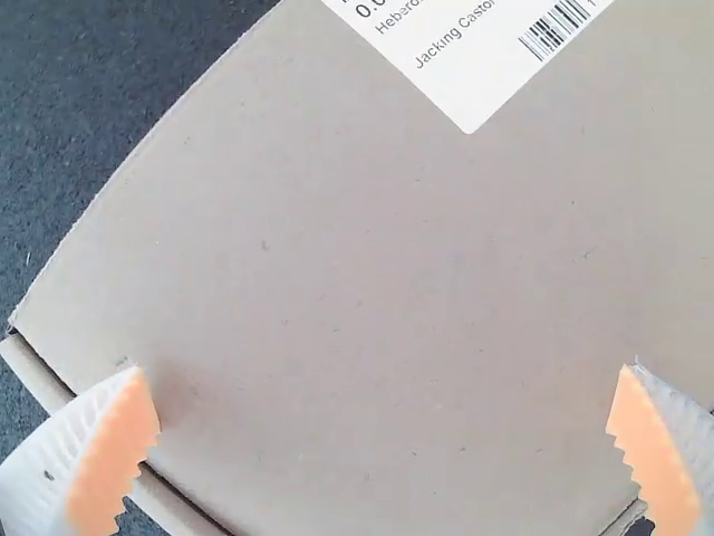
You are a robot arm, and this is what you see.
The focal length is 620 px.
1. How much depth separates the point at [559, 106] from the point at [52, 106]? [inches]
Around 2.6in deeper.
2. Straight-line distance, the point at [309, 219] to the point at [559, 106]? [inches]
roughly 2.3in
3. what is distance of the point at [652, 104] to the camera
[inches]
Approximately 5.0in.
4. How much distance separates the camera from the point at [229, 375]? [inches]
I'd say 4.7in.
5. Distance of the point at [652, 104] relative to the point at [127, 277]? [inches]
Roughly 4.8in.
6. How much distance separates the camera from the point at [652, 344]? [inches]
Roughly 5.1in.
7. How far away does the point at [309, 219] sit from the point where this was shot? [inches]
Maybe 4.6in.
8. From the camera, how far is the point at [127, 277]? [inches]
Estimated at 4.5in.
